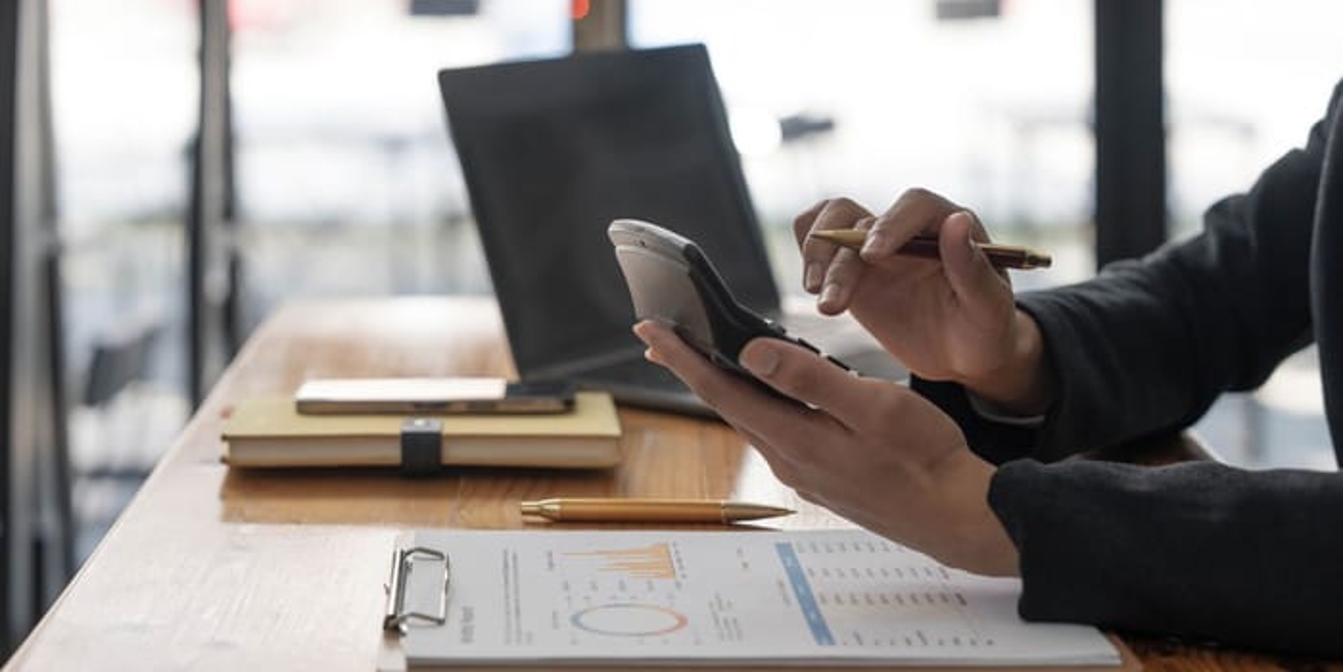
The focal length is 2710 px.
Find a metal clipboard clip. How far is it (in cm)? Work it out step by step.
Location: (400, 588)
Edges: (403, 632), (423, 548)
Apparent span = √((423 - 403)² + (632 - 548)²) = 86 px
Physical span ≈ 3.9 cm
Depth = focal length × physical span / apparent span = 2710 × 3.9 / 86 = 122.9 cm
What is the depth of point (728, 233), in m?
1.863
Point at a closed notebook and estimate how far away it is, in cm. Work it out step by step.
Location: (461, 438)
Edges: (223, 438), (618, 438)
Apparent span = 618 - 223 = 395 px
Physical span ≈ 21.5 cm
Depth = focal length × physical span / apparent span = 2710 × 21.5 / 395 = 147.5 cm
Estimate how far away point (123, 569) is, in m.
1.281
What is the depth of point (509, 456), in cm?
147.1
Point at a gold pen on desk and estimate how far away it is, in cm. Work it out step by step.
Location: (649, 509)
Edges: (522, 509), (793, 511)
Apparent span = √((793 - 522)² + (511 - 509)²) = 271 px
Physical span ≈ 13.6 cm
Depth = focal length × physical span / apparent span = 2710 × 13.6 / 271 = 136.0 cm
